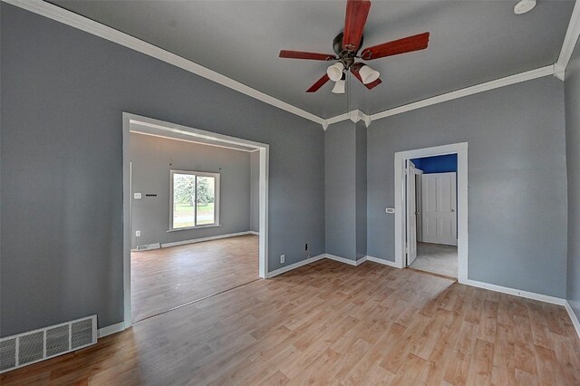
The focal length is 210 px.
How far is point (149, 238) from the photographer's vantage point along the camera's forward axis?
214 inches

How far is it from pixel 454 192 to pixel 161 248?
25.6 feet

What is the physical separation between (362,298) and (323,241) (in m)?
1.80

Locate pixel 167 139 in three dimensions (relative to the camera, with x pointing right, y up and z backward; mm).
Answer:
(-3290, 1444, -5746)

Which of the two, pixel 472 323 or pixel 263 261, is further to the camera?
pixel 263 261

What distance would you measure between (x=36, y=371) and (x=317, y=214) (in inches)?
152

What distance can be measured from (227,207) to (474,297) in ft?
20.4

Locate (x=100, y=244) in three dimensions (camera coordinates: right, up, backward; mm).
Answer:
(-1801, -486, -2035)

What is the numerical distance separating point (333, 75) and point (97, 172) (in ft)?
7.95

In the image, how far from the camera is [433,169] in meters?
6.20

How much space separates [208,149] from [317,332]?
19.3 ft

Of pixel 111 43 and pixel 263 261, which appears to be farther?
pixel 263 261

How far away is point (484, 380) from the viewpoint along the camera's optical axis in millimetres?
1553

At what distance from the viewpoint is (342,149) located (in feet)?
14.2

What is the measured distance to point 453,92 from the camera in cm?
334

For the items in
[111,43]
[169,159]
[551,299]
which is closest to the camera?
[111,43]

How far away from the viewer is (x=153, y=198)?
5574 millimetres

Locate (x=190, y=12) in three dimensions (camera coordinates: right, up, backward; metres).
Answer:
(-0.88, 1.60, -1.90)

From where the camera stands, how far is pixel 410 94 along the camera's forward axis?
3449 mm

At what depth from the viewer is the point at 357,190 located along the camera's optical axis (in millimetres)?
4152

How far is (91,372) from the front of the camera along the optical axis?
1.61m

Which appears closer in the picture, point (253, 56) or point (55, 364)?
point (55, 364)

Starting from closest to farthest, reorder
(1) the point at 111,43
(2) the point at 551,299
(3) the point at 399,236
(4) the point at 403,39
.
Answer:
(4) the point at 403,39, (1) the point at 111,43, (2) the point at 551,299, (3) the point at 399,236
